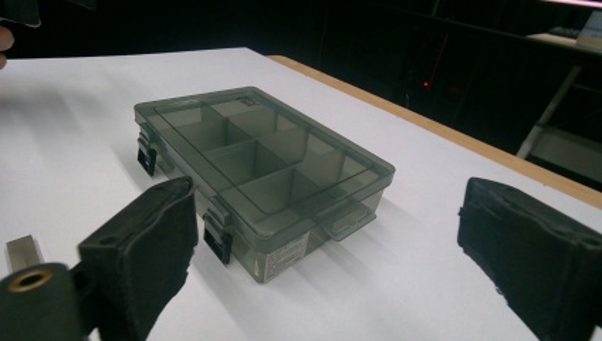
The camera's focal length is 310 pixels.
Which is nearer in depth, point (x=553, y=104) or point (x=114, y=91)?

Point (x=114, y=91) is nearer the lens.

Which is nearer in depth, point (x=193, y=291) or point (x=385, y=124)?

Point (x=193, y=291) is nearer the lens.

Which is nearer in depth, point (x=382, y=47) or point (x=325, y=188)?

Point (x=325, y=188) is nearer the lens.

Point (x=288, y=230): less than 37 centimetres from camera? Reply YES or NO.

YES

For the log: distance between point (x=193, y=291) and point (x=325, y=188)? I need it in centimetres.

My estimate is 10.6 centimetres.

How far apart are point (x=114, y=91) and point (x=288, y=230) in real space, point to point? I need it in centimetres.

Roughly 35.4 centimetres in a straight line.

